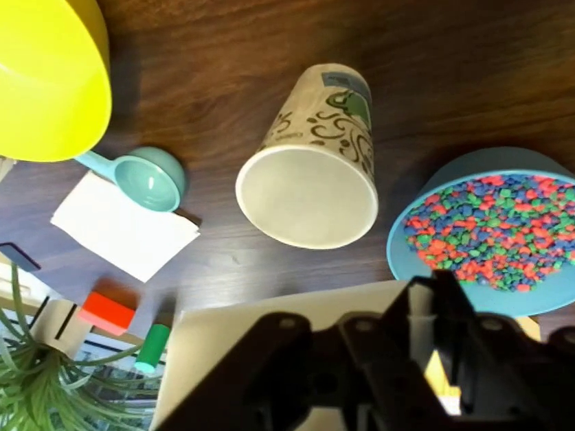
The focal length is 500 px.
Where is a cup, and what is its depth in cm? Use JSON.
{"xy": [329, 123], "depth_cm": 30.2}
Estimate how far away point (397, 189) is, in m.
0.446
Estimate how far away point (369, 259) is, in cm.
52.7
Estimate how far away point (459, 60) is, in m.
0.346
